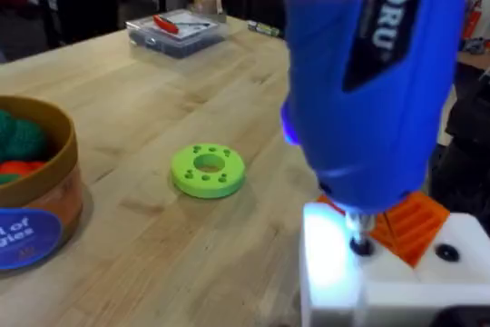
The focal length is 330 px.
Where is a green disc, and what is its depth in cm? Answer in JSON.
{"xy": [209, 168], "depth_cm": 42.3}
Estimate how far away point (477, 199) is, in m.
0.435
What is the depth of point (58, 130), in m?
0.307
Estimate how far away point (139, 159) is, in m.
0.418
